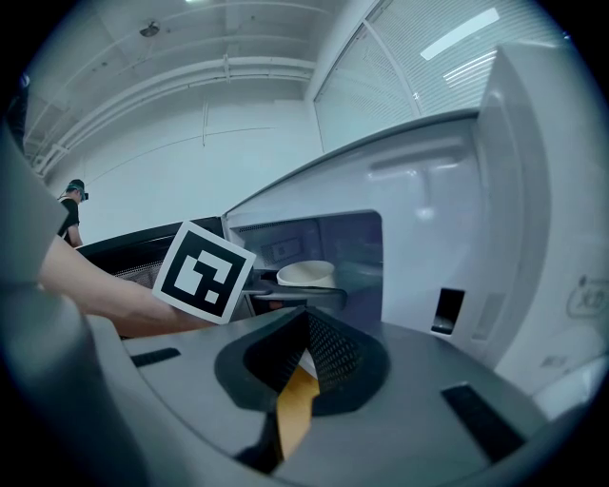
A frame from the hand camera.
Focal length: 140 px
Locate the cup and estimate the distance from the camera (mm). Answer: (304, 274), 226mm
Find out if the spot at pixel (273, 205) is farther than 200mm from the camera Answer: no
